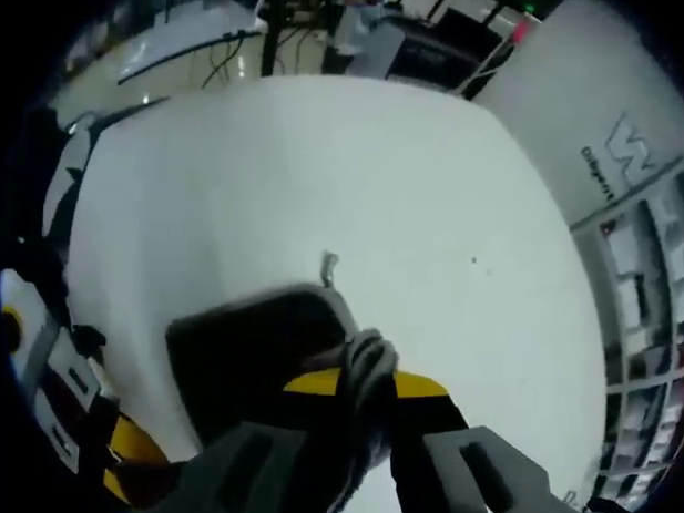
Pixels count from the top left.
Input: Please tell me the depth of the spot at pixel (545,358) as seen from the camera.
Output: 296 millimeters.
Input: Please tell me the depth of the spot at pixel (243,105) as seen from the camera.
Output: 315 millimeters.
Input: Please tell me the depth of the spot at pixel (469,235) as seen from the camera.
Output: 334 millimeters.
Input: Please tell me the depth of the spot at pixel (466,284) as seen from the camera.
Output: 297 millimeters.
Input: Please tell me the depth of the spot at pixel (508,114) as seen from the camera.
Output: 1646 millimeters.
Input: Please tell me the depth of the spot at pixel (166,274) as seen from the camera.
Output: 203 millimeters.
